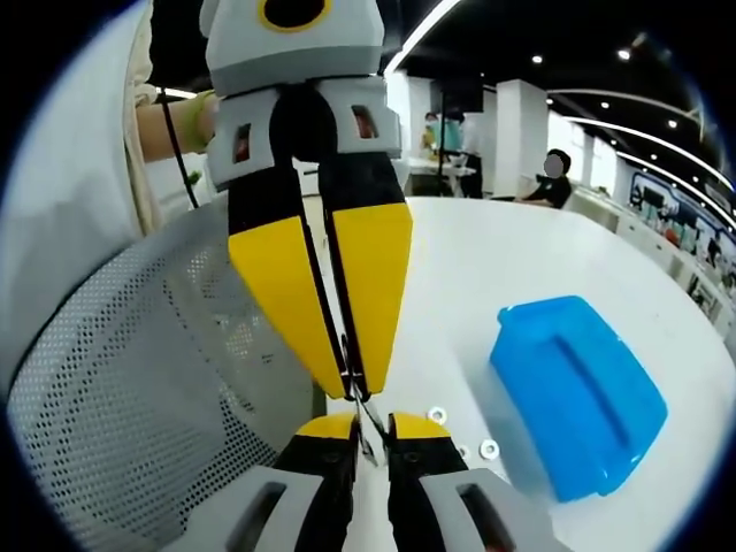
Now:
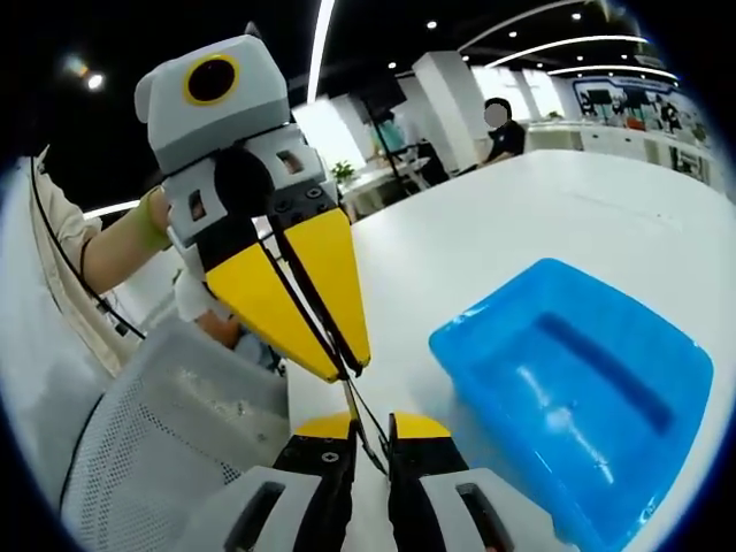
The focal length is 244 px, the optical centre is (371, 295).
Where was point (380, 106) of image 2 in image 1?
[455, 105]
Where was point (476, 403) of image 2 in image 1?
[525, 368]
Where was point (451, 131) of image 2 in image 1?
[503, 157]
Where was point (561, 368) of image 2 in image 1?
[561, 378]
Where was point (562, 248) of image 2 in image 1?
hidden
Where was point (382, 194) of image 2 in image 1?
[415, 183]
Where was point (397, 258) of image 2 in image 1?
[440, 244]
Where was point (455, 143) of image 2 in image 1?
[501, 169]
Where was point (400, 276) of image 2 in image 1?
[443, 260]
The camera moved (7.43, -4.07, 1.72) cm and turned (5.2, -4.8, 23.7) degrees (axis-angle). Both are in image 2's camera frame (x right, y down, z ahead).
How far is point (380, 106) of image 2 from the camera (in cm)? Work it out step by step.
Same point in image 1: (455, 105)
Lens distortion: too large to triangulate
Depth ≈ 132.9 cm
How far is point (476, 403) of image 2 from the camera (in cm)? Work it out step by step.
Same point in image 1: (525, 368)
Lens distortion: too large to triangulate
Depth ≈ 10.5 cm
